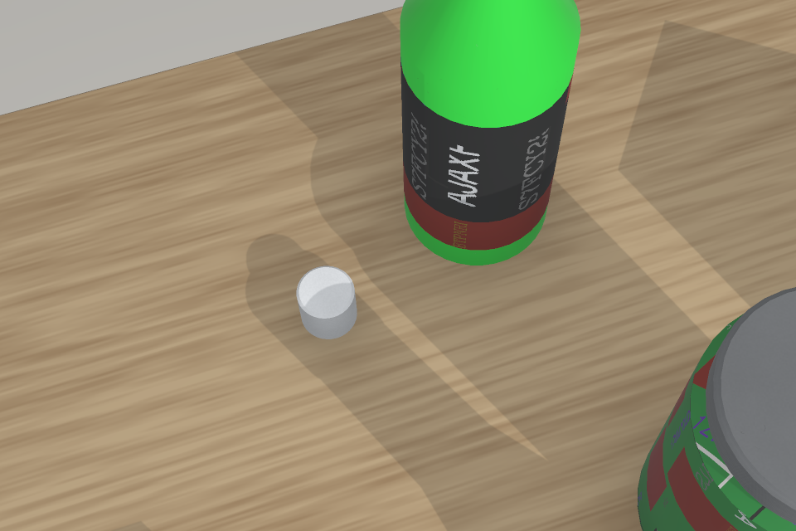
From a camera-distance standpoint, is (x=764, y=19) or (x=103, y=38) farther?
(x=103, y=38)

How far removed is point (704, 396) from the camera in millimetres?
386

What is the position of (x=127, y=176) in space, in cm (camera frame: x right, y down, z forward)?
(-12.9, -4.2, 56.3)

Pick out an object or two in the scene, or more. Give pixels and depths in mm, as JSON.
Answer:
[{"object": "cylinder", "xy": [327, 302], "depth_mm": 504}]

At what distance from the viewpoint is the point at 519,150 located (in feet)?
1.498

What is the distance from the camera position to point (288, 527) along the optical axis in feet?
1.594

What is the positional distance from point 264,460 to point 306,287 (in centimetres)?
7.5

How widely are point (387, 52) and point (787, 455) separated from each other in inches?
12.25

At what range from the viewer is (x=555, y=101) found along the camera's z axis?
443mm

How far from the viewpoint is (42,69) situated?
5.776 feet

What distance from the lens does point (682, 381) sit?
1.679 ft

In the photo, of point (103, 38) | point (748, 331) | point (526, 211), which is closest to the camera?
point (748, 331)

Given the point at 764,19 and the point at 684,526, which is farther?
the point at 764,19

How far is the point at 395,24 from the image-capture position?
60.1 cm

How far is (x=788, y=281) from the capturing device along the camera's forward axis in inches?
20.96

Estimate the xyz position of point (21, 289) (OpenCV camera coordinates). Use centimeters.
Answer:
(-17.0, 1.1, 53.7)

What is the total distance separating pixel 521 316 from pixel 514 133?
4.33 inches

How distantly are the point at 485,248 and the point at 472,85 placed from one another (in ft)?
0.391
